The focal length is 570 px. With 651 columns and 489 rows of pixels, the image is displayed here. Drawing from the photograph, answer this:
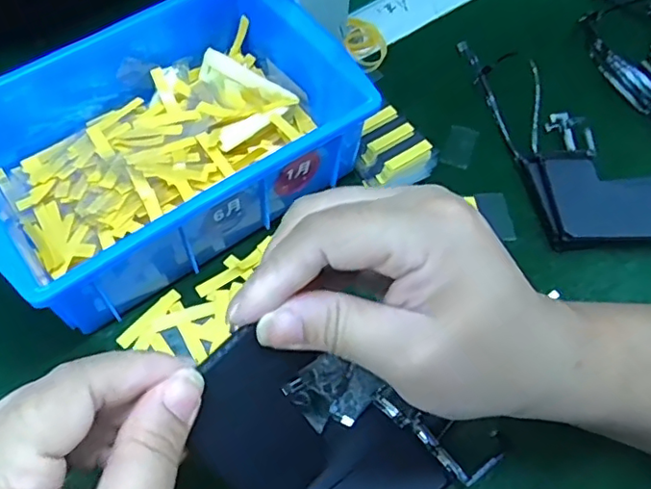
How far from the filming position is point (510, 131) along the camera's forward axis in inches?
14.52

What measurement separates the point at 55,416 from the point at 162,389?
0.107 ft

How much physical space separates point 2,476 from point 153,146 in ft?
0.696

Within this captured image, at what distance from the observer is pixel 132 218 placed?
0.294 meters

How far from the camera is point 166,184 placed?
301 mm

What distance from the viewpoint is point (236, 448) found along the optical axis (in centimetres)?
19.7

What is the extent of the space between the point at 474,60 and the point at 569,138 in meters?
0.088

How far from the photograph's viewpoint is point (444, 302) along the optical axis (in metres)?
0.174

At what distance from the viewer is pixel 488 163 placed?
0.363 meters

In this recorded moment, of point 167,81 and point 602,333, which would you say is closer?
point 602,333

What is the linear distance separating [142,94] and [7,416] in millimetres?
251

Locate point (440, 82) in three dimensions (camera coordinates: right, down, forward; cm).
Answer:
(7.9, -11.2, 40.1)

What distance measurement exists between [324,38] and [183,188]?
0.361ft

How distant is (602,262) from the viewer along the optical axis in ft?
1.053

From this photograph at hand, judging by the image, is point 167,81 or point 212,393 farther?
point 167,81

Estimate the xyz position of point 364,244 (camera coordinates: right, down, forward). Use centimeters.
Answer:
(1.1, 0.0, 17.3)

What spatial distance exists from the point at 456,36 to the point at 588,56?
0.292 ft

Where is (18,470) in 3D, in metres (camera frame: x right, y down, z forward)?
(-0.075, 0.055, 0.132)

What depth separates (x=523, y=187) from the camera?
0.348 m

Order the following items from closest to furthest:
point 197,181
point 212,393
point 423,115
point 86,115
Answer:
point 212,393 < point 197,181 < point 86,115 < point 423,115

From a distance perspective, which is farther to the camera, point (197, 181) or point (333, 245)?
point (197, 181)

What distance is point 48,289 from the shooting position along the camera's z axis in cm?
23.1

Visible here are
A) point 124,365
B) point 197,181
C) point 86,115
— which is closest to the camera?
point 124,365
